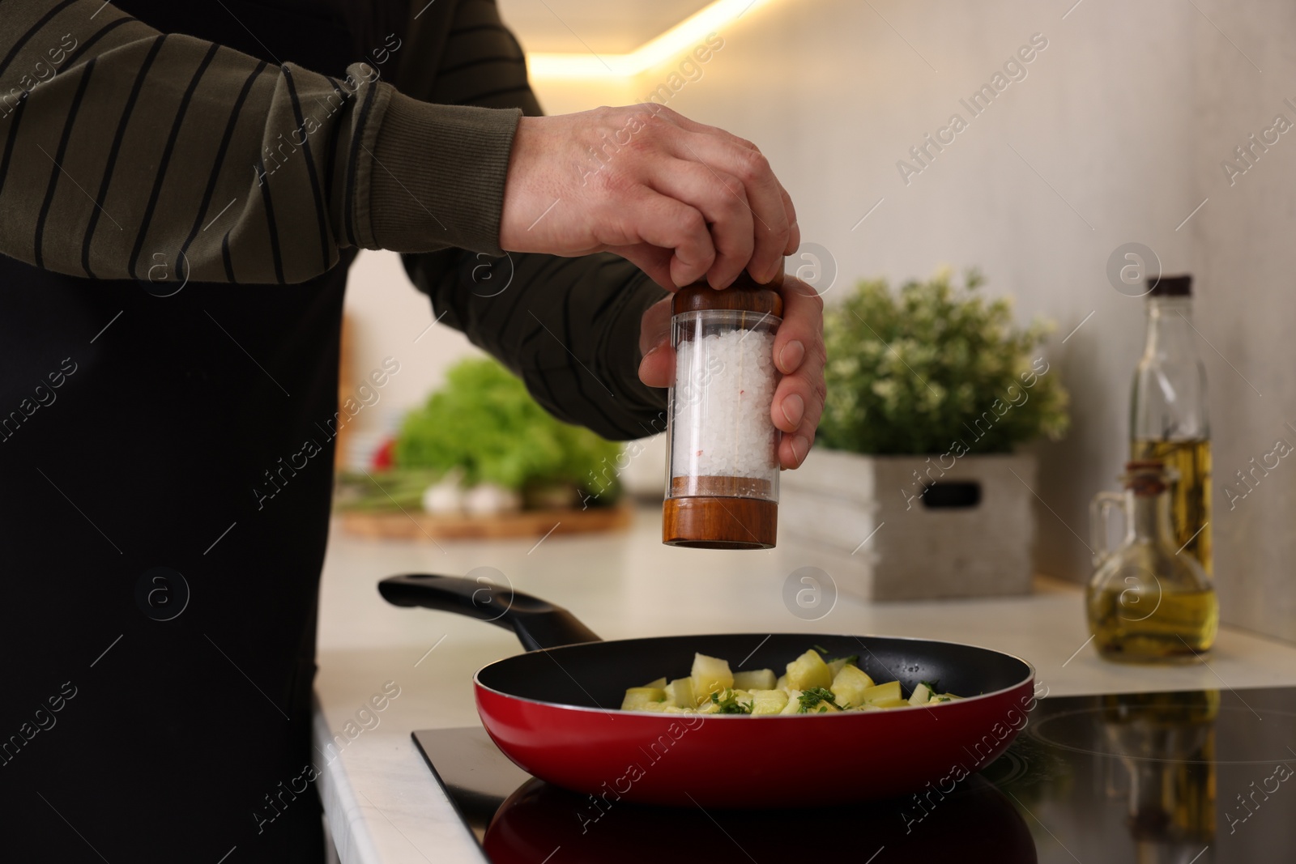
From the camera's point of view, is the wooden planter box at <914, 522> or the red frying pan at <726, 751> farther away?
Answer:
Looks like the wooden planter box.
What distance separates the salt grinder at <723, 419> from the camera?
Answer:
I'd estimate 0.89 meters.
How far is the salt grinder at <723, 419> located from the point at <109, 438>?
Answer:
~0.38 meters
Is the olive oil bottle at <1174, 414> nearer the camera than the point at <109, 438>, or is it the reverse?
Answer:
I'd say the point at <109, 438>.
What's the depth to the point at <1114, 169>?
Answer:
That's 1.45 meters.
